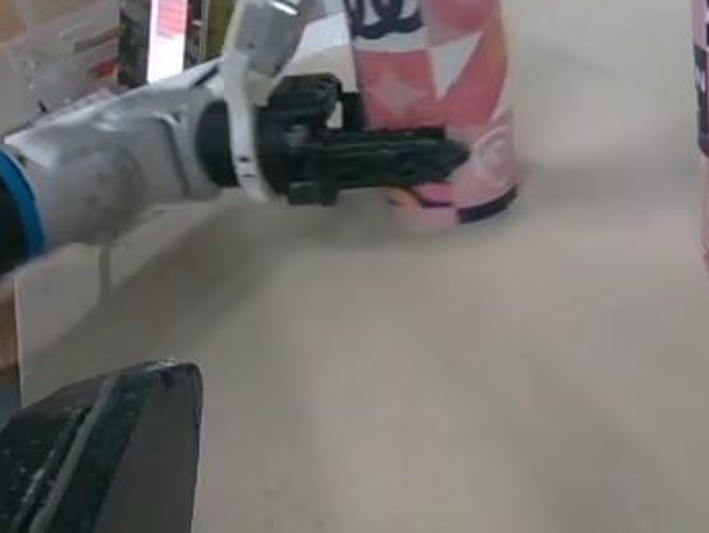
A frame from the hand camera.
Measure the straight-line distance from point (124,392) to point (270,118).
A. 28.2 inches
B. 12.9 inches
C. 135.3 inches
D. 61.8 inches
B.
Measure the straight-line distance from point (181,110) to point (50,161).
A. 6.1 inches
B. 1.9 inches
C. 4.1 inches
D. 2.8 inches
D.
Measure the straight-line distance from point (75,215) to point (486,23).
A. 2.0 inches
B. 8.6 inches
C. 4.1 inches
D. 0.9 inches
B.
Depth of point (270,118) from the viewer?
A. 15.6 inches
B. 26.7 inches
A.
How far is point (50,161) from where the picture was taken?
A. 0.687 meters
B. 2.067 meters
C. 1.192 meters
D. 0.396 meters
D.
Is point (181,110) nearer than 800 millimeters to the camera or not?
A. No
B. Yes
B.
